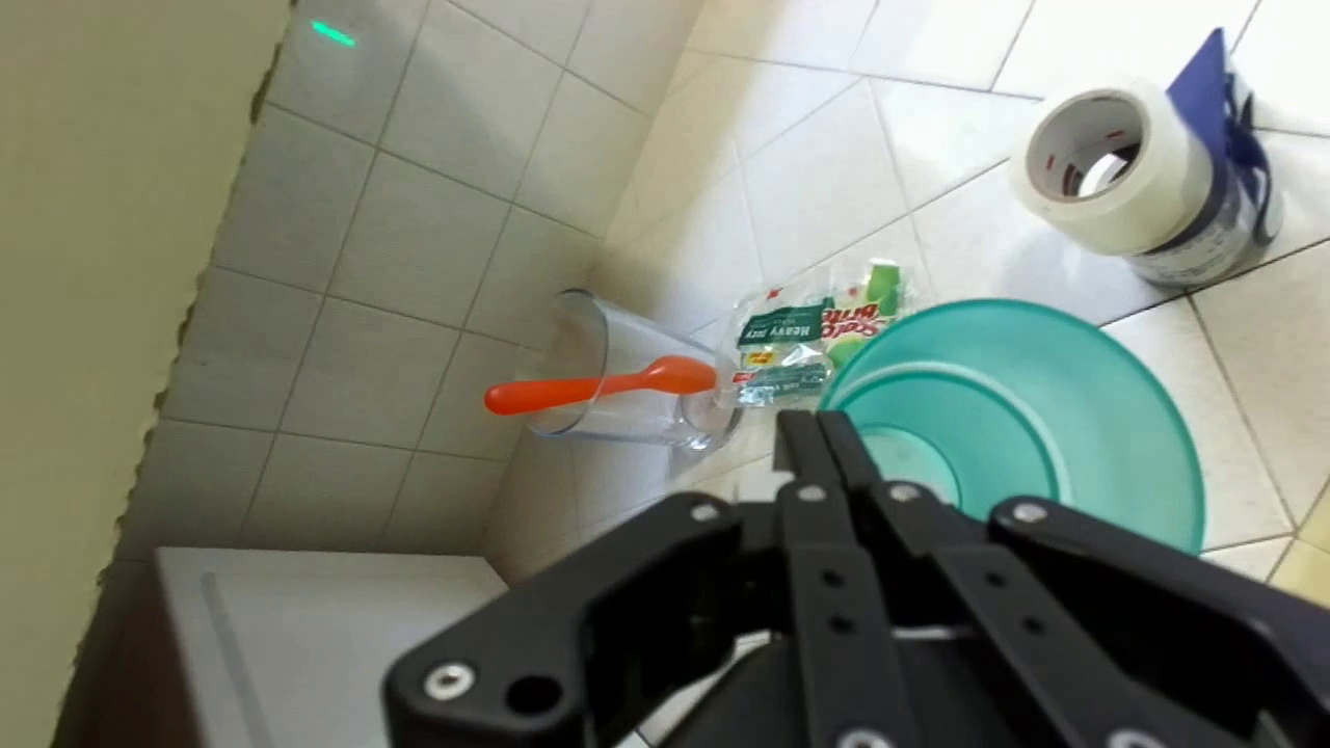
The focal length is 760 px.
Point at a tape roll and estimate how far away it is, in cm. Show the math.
Position in the image: (1115, 193)
Endpoints: (1041, 111), (1193, 218)
Span in pixels = √((1193 - 1041)² + (218 - 111)²) = 186 px
Physical span ≈ 7.0 cm
Depth = focal length · physical span / span in pixels = 760 · 7.0 / 186 = 28.6 cm
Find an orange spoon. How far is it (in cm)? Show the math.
Position in the image: (676, 375)
Endpoints: (485, 397), (714, 370)
Span in pixels = √((714 - 485)² + (397 - 370)²) = 231 px
Physical span ≈ 15.0 cm
Depth = focal length · physical span / span in pixels = 760 · 15.0 / 231 = 49.4 cm
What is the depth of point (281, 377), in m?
0.55
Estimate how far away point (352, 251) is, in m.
0.54
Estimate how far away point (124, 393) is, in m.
0.20
